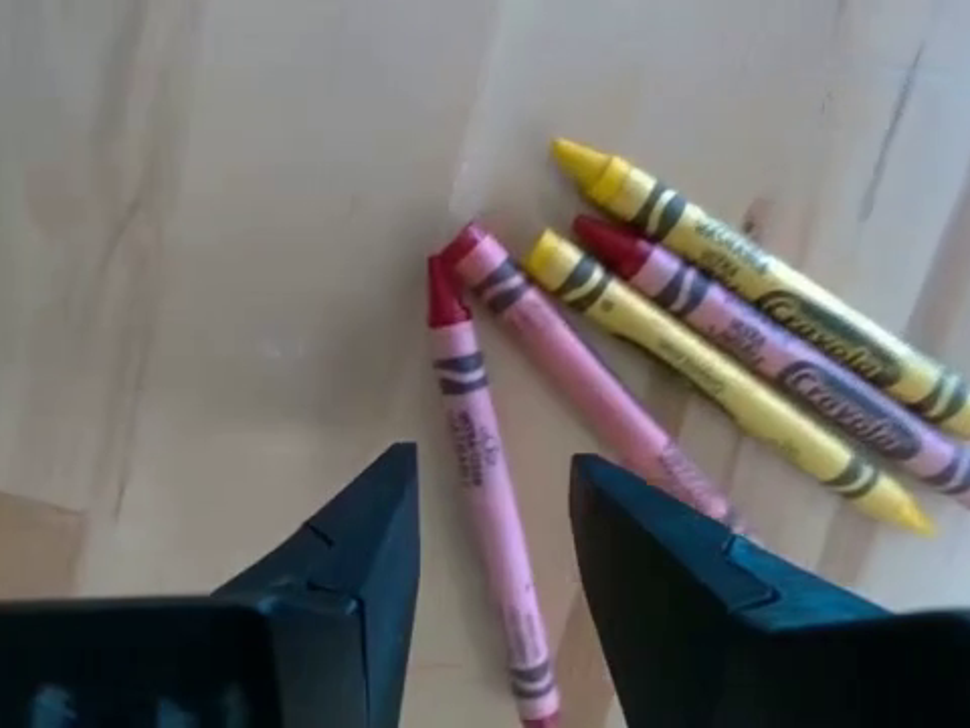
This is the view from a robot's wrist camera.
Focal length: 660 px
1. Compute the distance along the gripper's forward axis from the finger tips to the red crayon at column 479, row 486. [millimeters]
8
